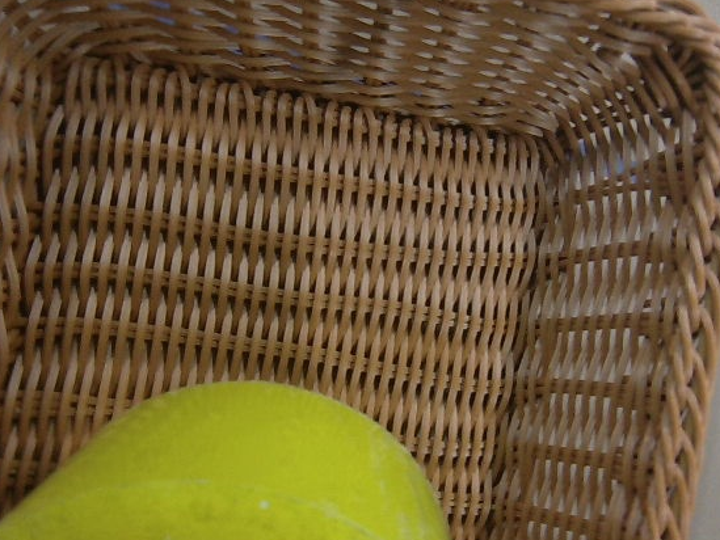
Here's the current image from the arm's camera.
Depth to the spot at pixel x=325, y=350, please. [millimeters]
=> Approximately 214 millimeters
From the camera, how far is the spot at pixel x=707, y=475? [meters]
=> Approximately 0.251 meters
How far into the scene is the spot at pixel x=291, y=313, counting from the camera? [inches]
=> Approximately 8.4 inches
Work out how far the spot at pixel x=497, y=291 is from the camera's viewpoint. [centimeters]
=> Approximately 22.6 centimeters
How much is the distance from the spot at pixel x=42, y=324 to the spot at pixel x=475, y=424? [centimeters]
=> Approximately 15.2 centimeters
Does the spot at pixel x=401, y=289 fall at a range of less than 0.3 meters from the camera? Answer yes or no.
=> Yes
